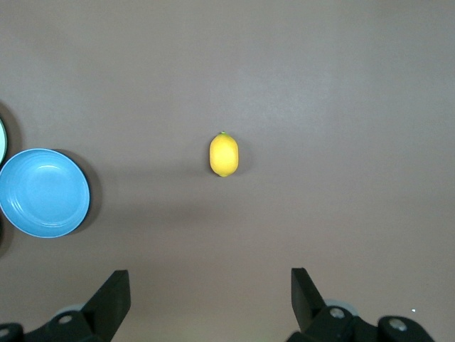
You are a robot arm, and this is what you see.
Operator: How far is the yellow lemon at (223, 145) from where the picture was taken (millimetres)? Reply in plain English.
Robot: The z-distance from the camera to the yellow lemon at (223, 145) is 547 millimetres.
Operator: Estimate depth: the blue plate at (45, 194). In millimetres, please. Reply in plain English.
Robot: The camera sees the blue plate at (45, 194) at a depth of 609 millimetres.
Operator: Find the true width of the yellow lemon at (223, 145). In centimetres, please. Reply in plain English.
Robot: To fit around the yellow lemon at (223, 145), the fingers should spread 5.6 centimetres.
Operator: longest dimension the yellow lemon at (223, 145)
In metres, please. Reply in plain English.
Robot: The real-world length of the yellow lemon at (223, 145) comes to approximately 0.090 metres.
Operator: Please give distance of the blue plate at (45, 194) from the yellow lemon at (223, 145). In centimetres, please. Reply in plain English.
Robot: The distance separating the blue plate at (45, 194) and the yellow lemon at (223, 145) is roughly 41.8 centimetres.
